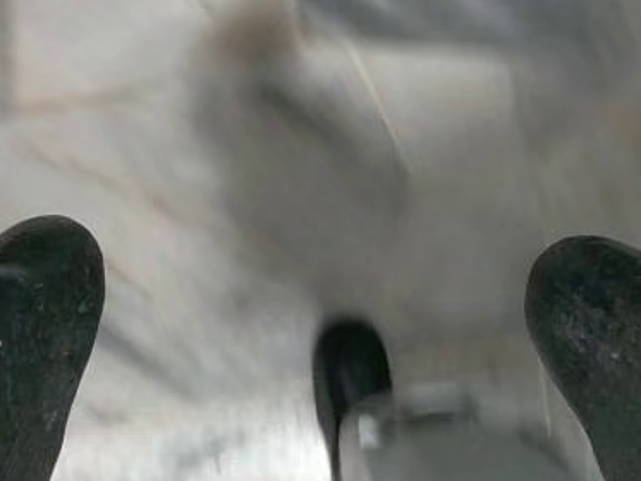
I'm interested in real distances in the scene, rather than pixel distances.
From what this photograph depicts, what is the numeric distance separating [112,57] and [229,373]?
0.323 m

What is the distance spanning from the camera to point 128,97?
65.5 centimetres

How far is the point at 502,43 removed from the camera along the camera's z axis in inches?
26.38

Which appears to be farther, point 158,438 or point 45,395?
point 158,438

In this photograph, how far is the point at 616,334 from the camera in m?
0.083

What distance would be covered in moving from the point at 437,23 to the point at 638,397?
639 mm

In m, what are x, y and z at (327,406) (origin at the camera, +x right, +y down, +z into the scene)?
(0.006, 0.142, 0.610)

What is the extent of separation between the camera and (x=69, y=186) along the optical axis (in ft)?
2.122

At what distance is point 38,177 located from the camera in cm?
64.7

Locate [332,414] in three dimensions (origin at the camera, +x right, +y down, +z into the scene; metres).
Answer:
(0.010, 0.146, 0.599)

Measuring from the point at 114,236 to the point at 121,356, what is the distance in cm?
11.1

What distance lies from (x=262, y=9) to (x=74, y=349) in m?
0.627

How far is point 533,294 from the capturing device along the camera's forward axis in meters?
0.103

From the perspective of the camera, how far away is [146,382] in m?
0.633

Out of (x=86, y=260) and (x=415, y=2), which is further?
(x=415, y=2)

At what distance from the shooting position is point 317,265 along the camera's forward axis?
2.117ft

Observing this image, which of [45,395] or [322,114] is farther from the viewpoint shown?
[322,114]

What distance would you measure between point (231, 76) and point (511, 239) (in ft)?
0.997

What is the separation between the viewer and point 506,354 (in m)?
0.643

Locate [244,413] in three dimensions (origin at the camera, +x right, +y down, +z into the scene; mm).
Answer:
(-68, 155, 632)

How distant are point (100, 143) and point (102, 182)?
0.127ft
